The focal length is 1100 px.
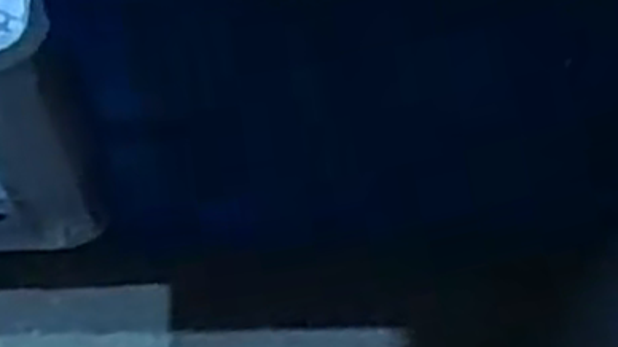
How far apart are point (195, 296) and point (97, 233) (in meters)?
0.10

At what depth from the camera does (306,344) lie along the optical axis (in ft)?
3.02

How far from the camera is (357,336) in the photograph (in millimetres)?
914

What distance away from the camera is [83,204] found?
0.88m

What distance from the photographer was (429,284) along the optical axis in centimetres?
88.3

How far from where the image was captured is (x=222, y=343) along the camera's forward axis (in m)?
0.92

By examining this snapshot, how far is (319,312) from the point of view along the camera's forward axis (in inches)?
35.84

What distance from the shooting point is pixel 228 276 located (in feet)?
2.96

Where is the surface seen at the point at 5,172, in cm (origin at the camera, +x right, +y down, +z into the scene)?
(-22.7, -0.1, 81.9)

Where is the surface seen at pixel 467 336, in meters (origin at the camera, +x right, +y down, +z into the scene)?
(0.126, 0.129, 0.890)

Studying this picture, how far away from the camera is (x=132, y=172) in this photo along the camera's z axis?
841mm

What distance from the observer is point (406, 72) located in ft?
2.64

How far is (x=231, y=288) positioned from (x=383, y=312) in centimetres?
12.5

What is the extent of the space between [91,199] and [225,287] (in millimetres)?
131

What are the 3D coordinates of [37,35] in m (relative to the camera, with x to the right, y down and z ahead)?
(-0.166, -0.084, 0.664)
